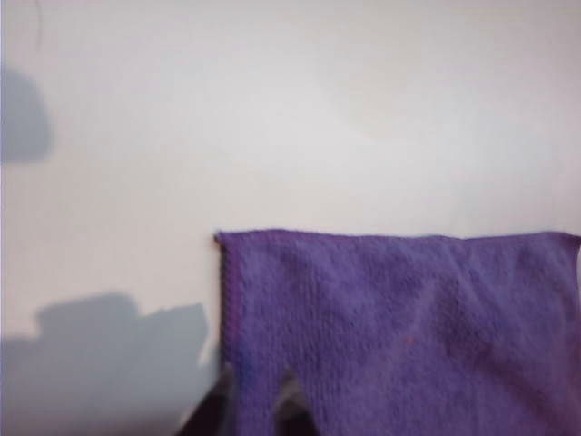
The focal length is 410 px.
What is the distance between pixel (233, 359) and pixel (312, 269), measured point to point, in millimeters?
44 mm

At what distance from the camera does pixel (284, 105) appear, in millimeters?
163 mm

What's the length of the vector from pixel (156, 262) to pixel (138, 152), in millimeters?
35 mm

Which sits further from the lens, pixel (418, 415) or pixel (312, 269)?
Pixel (418, 415)

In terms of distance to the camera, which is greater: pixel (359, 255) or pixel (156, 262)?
Pixel (359, 255)

